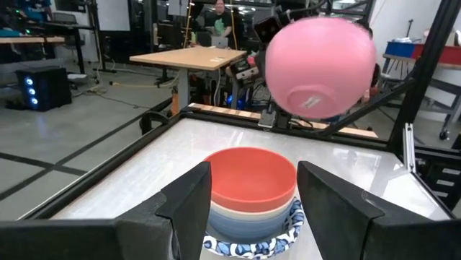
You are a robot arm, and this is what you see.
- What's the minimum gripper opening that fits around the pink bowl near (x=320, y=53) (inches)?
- Just about 5 in.
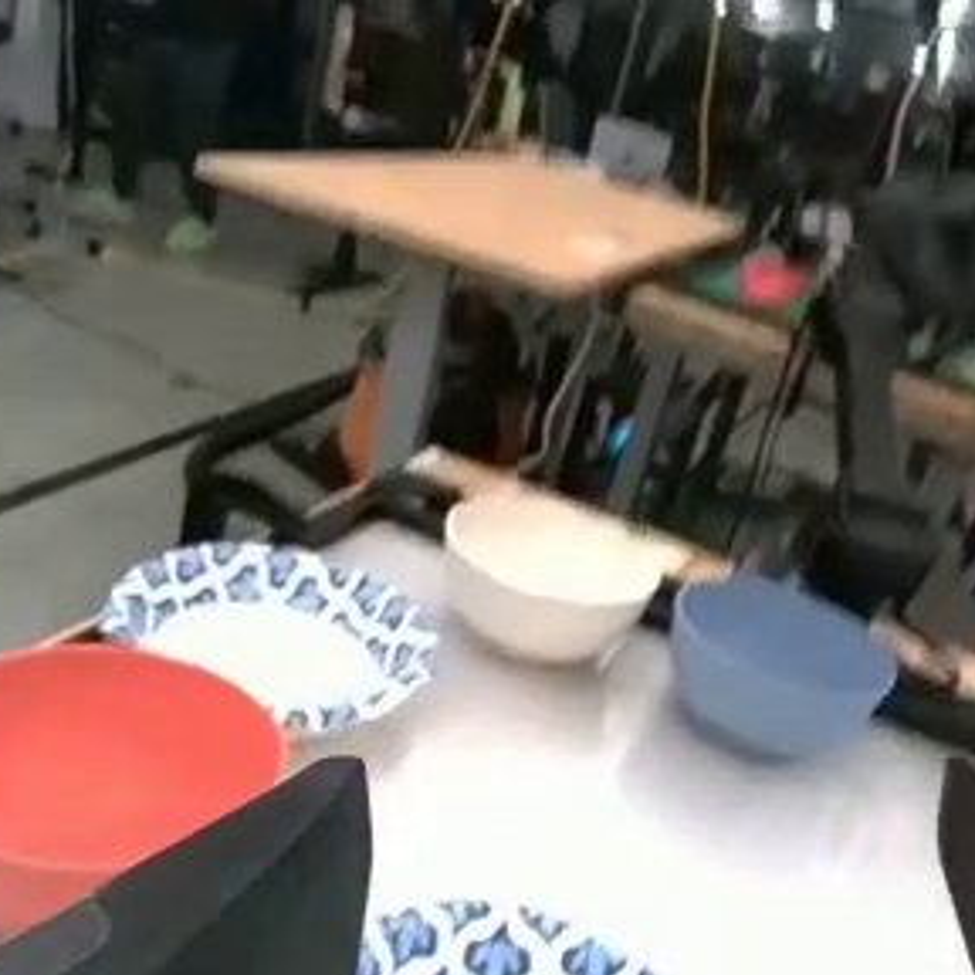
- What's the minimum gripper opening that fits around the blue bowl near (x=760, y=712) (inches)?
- Just about 5 in.
